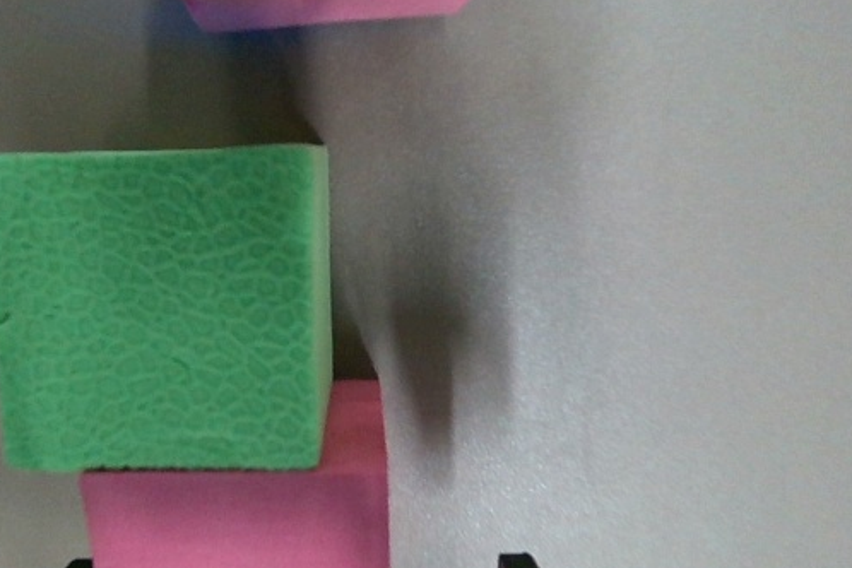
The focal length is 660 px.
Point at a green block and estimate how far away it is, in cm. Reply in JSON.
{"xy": [156, 281], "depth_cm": 11.8}
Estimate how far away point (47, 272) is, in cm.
11.8
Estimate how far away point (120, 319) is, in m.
0.12
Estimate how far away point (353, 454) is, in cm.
12.7
